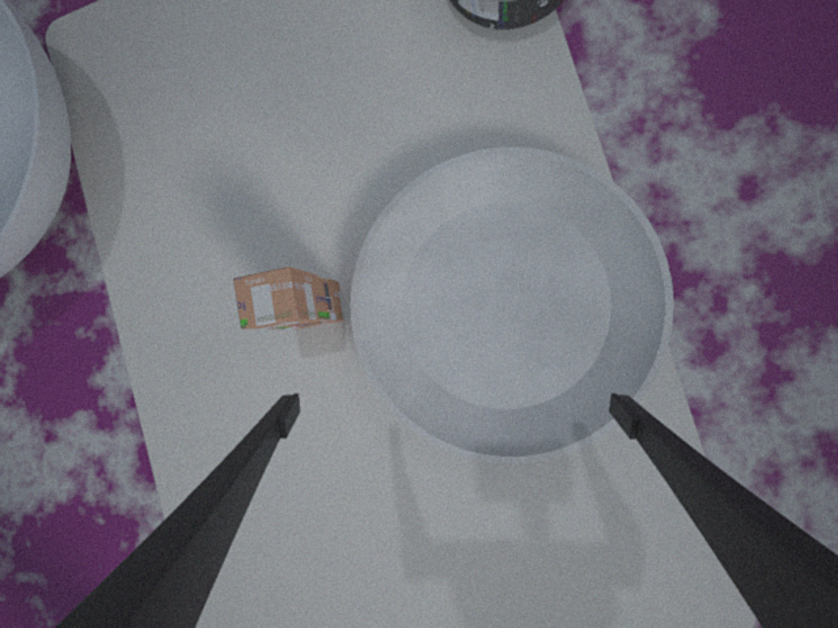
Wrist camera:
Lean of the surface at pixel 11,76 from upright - 53°
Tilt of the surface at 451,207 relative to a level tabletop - 35°
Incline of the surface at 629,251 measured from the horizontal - 38°
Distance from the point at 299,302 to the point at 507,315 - 13 centimetres
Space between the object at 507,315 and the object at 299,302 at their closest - 1 centimetre
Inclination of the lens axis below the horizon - 81°
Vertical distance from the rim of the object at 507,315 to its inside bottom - 2 centimetres
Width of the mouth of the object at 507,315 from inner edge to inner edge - 17 centimetres
